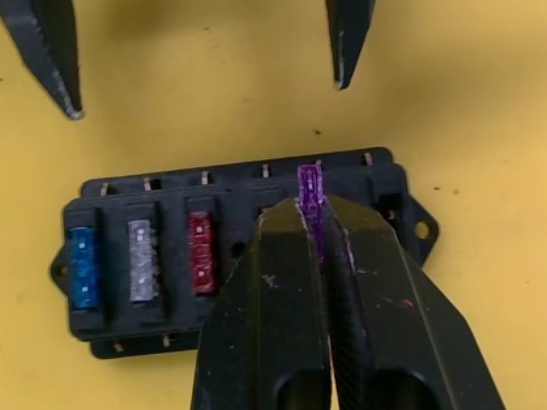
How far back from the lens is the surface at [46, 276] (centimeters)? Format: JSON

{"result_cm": 15.2}

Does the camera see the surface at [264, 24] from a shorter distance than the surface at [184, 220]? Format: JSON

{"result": false}

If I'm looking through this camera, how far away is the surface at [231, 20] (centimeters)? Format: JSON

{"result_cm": 16.1}

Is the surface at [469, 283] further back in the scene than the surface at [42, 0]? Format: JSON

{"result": true}

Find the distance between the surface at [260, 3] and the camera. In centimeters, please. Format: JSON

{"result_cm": 16.1}

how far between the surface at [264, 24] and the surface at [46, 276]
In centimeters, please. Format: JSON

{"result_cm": 10.3}

